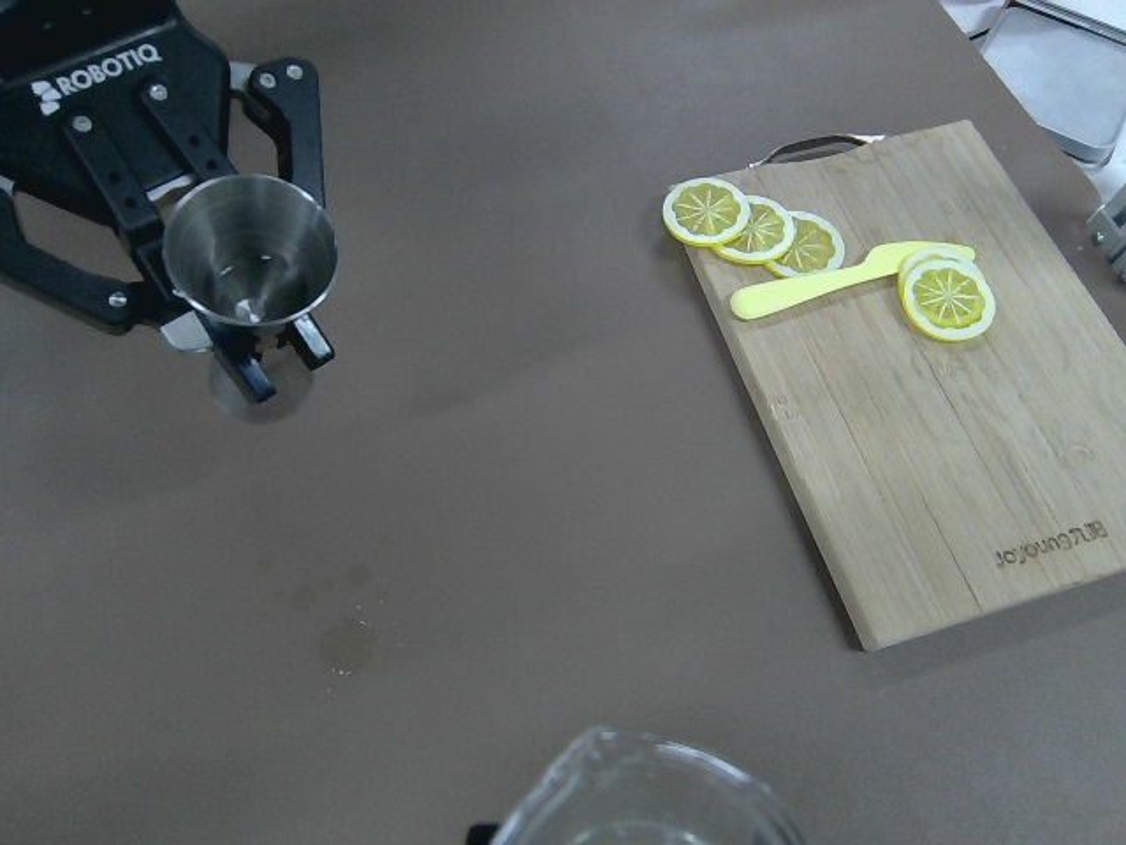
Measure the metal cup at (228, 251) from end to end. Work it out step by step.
True size ~ 4.8 cm
Endpoints: (164, 251), (336, 251)
Apparent size = 336 - 164 = 172 px
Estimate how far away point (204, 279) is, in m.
0.251
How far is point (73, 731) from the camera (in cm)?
41.5
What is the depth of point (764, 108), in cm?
62.6
